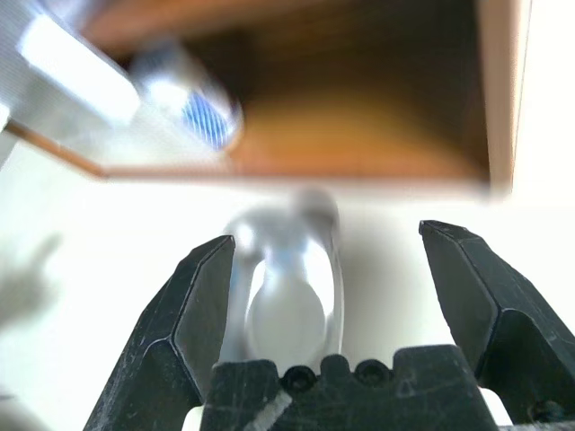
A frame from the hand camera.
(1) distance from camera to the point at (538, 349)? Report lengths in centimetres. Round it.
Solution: About 6 cm
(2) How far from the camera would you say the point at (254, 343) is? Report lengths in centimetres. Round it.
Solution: About 22 cm
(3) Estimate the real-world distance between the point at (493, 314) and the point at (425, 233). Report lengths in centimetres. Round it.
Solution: About 4 cm
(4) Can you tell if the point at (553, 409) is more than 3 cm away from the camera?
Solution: Yes
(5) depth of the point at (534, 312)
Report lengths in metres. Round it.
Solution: About 0.06 m
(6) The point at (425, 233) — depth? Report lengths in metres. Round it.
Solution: About 0.11 m
